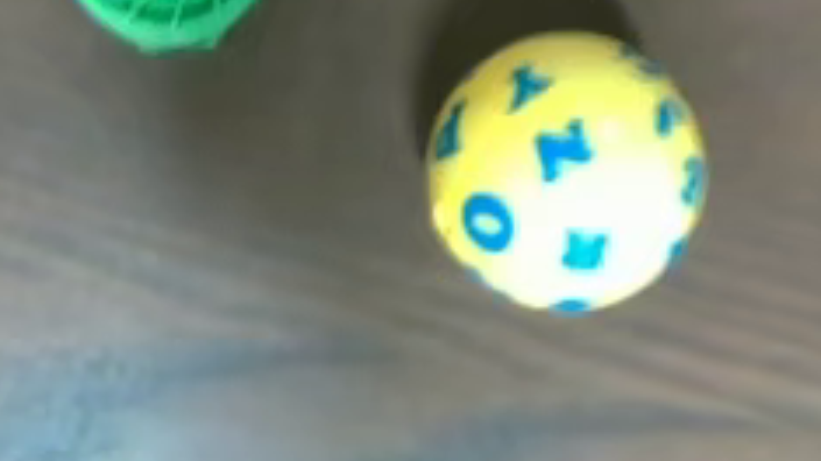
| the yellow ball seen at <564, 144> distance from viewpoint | 24.7 cm |
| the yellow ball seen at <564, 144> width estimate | 6.2 cm |
